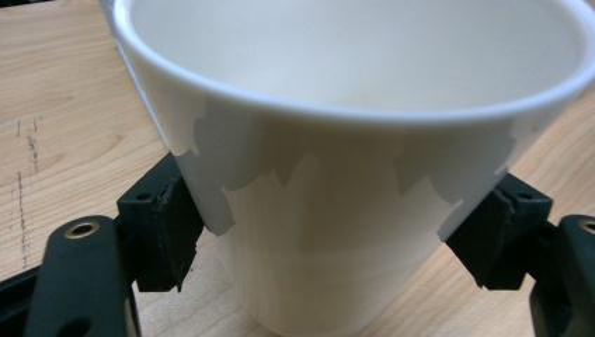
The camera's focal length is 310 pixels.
line length the spot at pixel (143, 252) to the spot at pixel (400, 295) (inches) = 4
the spot at pixel (244, 315) z distance from camera (inches) = 5
depth reading for the spot at pixel (222, 267) (inches) = 6
the spot at pixel (66, 66) depth (from camera) (inches) = 9
distance from camera to the spot at pixel (104, 83) (inches) = 9
measured depth of the spot at pixel (533, 172) (inches) = 8
